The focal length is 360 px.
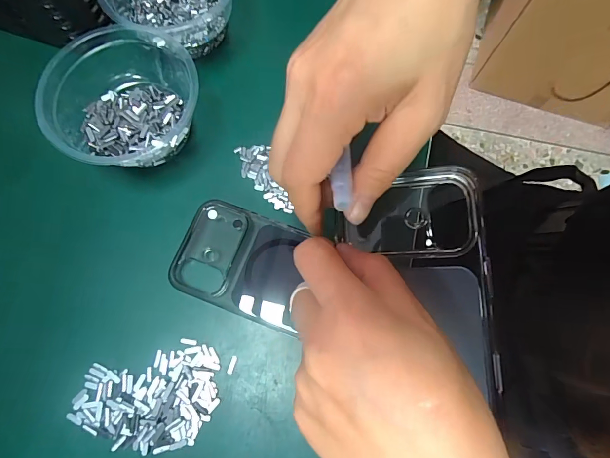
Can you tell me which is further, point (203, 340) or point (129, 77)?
point (129, 77)

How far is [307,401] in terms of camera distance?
151 millimetres

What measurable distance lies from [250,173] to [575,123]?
129.4cm

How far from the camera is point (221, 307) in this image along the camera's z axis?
0.850 feet

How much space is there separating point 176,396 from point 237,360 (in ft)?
0.150

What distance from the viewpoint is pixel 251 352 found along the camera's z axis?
0.250 m

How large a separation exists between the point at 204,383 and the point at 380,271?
156 millimetres

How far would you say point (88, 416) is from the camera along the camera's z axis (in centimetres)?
24.4

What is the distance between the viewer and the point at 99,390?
249 millimetres

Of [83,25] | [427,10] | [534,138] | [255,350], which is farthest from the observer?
[534,138]

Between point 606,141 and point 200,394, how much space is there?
1410 mm

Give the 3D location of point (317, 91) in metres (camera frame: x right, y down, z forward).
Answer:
(0.005, -0.053, 0.140)

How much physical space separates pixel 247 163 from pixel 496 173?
40.7cm

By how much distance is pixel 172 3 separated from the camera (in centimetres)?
31.4

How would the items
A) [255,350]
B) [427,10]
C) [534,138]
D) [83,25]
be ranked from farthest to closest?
[534,138] > [83,25] > [255,350] > [427,10]

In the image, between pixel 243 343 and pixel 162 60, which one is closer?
pixel 243 343

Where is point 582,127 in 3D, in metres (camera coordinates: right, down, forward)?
(0.884, -0.324, 1.147)

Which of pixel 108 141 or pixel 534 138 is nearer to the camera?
pixel 108 141

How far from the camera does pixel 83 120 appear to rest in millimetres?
283

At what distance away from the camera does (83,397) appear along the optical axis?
0.247m

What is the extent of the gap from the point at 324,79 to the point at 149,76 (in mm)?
214

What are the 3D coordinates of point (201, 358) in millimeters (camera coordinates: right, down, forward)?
(-73, 91, 251)

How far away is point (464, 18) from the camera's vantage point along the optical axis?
14.2 cm
